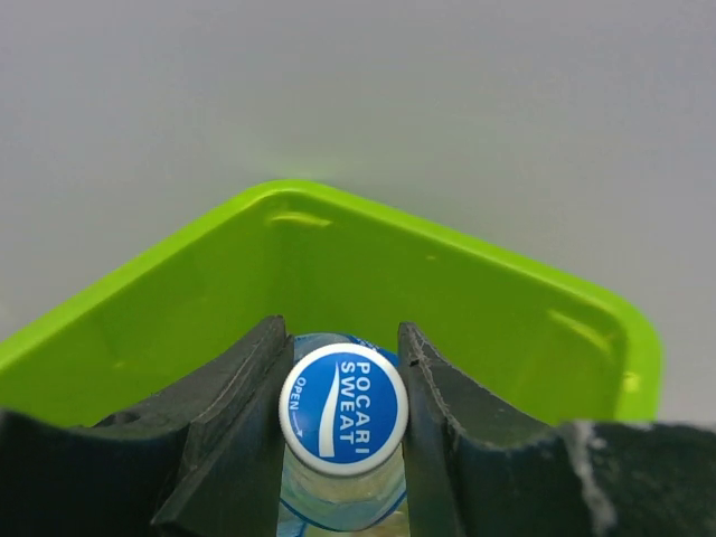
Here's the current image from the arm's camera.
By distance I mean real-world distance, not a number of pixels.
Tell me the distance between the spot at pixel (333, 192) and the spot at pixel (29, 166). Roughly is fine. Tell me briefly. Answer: 10 in
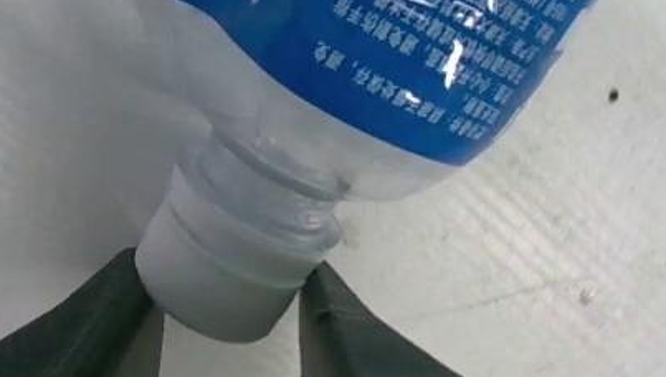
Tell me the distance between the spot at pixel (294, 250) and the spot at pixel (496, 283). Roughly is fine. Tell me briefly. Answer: 3 in
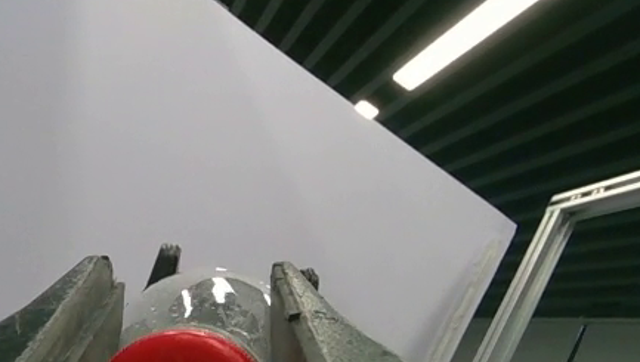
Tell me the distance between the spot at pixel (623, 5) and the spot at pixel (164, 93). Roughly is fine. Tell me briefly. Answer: 94 in
